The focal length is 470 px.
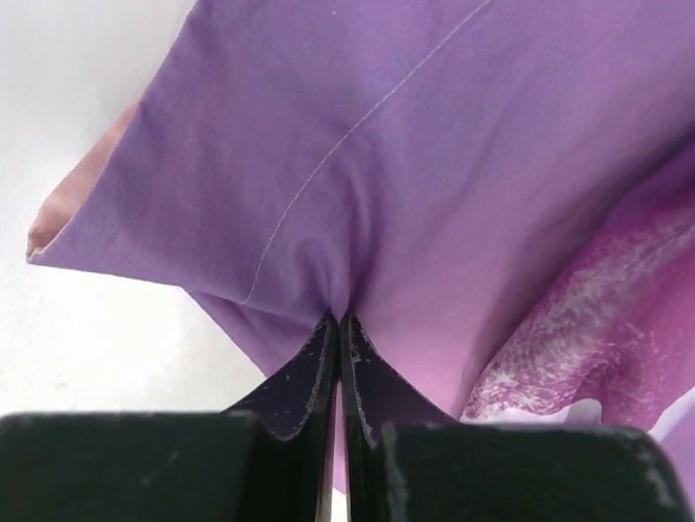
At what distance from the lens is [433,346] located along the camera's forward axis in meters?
0.15

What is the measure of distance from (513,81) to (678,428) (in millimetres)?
129

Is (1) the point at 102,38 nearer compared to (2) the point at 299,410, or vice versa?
(2) the point at 299,410

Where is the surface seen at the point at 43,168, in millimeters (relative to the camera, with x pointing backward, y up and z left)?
(-127, 25, 84)

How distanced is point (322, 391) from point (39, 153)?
103mm

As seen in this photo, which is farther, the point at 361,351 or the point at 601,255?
the point at 601,255

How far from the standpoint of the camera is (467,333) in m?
0.15

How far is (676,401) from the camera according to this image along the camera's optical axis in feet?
0.47

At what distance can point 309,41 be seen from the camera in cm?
11.1

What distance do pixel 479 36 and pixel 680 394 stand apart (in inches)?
4.84

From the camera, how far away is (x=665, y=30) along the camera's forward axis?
0.360 ft

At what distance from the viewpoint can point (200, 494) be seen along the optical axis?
31 millimetres

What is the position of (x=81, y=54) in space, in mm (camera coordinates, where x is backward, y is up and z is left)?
(-115, 52, 67)

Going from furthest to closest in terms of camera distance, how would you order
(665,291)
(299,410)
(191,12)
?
(665,291) > (191,12) > (299,410)

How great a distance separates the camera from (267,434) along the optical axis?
0.04 m

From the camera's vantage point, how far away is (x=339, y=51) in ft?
0.37

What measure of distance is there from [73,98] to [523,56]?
0.379 feet

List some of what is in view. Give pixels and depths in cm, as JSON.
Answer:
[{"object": "placemat", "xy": [446, 146], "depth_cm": 12.3}]
